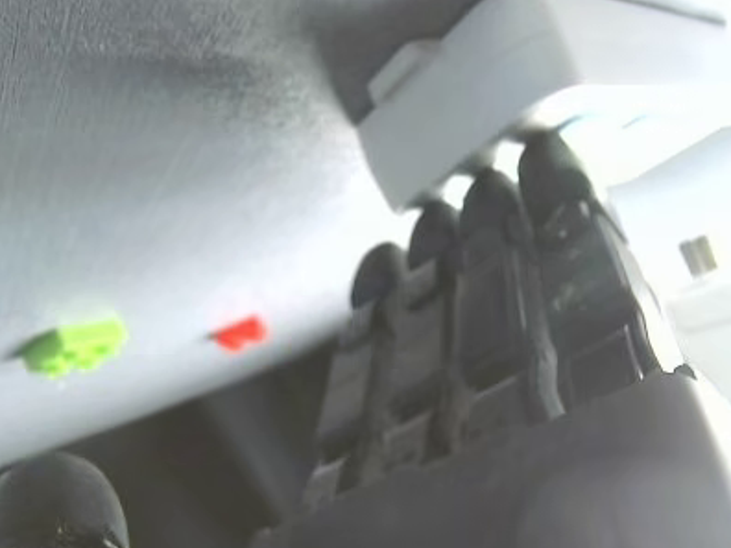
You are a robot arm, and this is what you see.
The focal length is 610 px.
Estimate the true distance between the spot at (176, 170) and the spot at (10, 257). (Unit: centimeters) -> About 5.5 cm.
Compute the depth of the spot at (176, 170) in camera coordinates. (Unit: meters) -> About 0.181 m.
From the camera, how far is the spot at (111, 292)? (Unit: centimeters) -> About 25.3 cm.
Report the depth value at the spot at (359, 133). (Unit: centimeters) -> About 19.8 cm.
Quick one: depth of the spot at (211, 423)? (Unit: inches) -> About 28.7 in.
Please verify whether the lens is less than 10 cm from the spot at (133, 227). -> No.
